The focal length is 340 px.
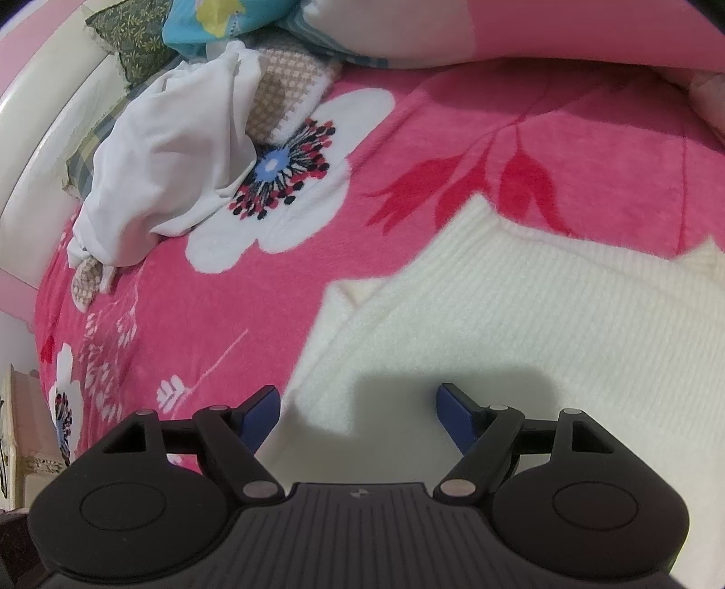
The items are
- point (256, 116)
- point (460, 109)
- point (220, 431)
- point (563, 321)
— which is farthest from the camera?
point (256, 116)

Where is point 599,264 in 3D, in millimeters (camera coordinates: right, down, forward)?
(120, -24, 139)

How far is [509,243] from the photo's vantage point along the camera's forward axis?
16.3cm

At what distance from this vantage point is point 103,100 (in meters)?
0.501

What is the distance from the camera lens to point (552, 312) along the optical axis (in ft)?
0.468

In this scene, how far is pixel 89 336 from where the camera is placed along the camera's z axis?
36.9 cm

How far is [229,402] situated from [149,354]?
0.131m

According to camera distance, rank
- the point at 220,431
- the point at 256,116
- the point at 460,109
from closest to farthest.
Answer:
the point at 220,431, the point at 460,109, the point at 256,116

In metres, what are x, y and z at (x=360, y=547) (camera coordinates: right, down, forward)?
(0.000, 0.039, 0.047)

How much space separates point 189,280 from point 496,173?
283mm

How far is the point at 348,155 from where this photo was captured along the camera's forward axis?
9.87 inches

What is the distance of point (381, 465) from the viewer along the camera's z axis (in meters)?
0.142

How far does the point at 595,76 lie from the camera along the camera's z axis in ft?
0.580

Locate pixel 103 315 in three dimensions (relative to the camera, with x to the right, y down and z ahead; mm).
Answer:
(-347, 2, 367)

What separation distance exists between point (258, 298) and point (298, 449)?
0.136 m

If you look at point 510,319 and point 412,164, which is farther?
point 412,164

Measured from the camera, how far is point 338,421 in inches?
6.01

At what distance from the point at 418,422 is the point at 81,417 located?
440mm

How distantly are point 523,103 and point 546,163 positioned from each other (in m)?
0.064

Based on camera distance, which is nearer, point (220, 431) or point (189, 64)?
point (220, 431)

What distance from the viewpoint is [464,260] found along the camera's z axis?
0.166 meters

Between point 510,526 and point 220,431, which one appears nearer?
point 510,526
